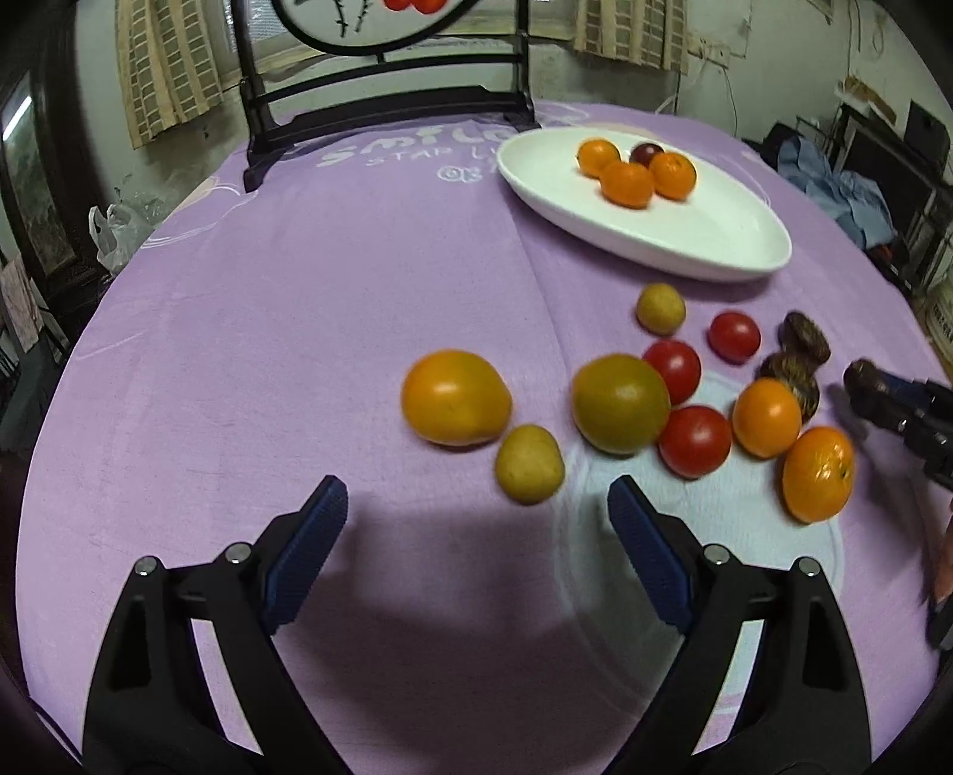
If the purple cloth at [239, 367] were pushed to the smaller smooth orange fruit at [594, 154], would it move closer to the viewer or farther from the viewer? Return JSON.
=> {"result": "farther"}
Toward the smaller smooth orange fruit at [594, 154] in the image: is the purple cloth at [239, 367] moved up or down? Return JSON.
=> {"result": "up"}
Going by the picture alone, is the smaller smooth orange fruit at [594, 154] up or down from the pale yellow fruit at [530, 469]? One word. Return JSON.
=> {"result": "up"}
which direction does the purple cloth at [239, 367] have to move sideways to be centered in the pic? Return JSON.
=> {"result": "right"}
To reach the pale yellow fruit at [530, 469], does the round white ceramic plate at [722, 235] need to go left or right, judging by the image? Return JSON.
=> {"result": "left"}
